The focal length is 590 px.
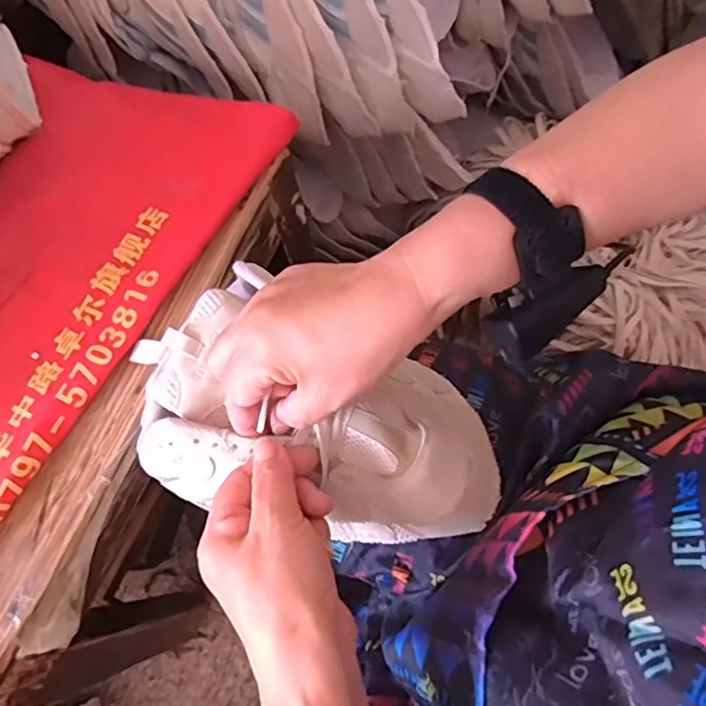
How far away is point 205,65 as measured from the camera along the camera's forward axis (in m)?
0.52

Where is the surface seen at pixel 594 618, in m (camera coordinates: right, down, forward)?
(0.105, 0.116, 0.255)

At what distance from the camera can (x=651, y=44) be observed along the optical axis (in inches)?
32.20

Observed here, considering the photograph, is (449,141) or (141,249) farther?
(449,141)

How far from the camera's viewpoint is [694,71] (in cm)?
29.4

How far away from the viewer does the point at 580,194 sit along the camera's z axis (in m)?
0.28

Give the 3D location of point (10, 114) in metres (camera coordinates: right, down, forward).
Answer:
(-0.235, -0.164, 0.402)

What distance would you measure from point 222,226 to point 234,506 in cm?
20.7

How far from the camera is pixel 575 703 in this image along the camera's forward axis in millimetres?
237

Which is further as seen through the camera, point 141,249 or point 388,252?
point 141,249

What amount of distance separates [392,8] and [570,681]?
0.48 meters

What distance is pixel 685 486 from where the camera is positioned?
0.23m

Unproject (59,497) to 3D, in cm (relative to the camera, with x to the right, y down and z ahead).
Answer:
(-18.7, 9.2, 37.2)

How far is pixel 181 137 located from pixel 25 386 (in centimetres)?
21.3

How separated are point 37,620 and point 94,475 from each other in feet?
0.30

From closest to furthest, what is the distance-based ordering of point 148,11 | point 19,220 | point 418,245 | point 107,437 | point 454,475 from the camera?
point 418,245 < point 454,475 < point 107,437 < point 19,220 < point 148,11

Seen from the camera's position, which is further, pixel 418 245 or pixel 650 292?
pixel 650 292

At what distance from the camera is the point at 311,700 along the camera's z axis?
254mm

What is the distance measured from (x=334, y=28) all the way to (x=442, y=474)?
379 mm

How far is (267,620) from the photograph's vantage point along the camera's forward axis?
26.8cm

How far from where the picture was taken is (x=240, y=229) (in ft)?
1.41

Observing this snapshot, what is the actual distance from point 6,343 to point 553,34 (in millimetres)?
743

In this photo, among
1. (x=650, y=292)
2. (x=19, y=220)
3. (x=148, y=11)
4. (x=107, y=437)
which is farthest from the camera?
(x=650, y=292)
